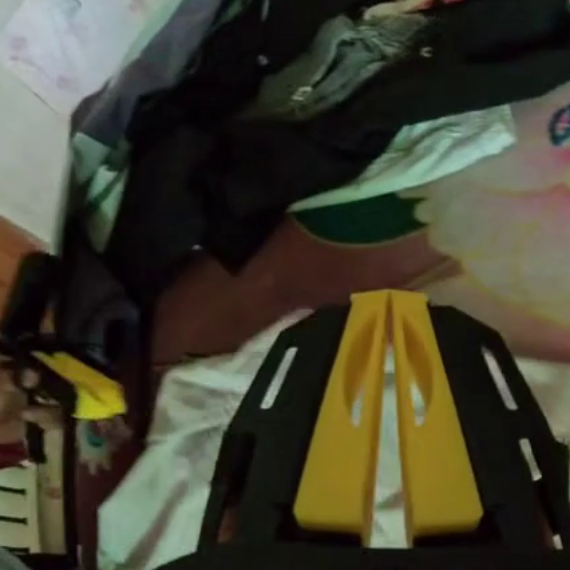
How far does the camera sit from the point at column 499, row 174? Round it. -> 12 inches
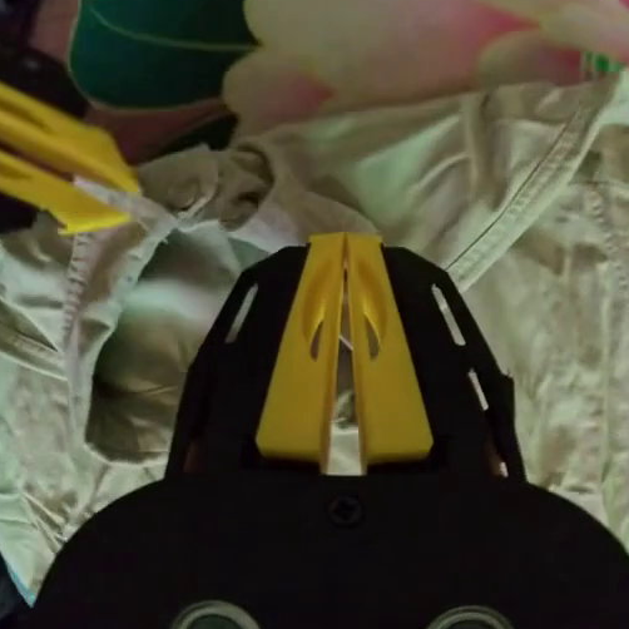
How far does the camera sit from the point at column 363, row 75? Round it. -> 8 inches
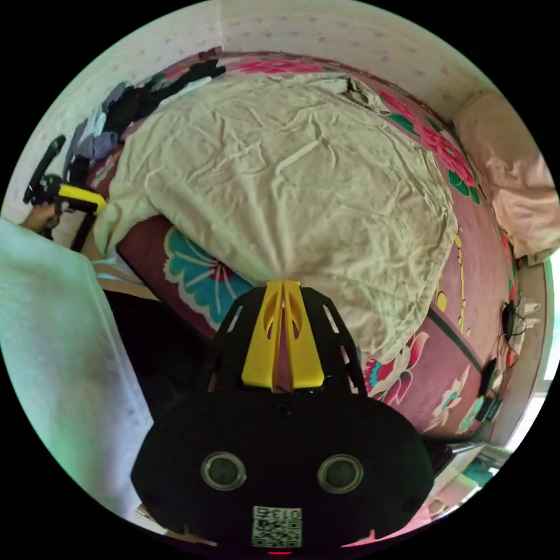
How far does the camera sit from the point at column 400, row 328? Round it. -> 7 inches
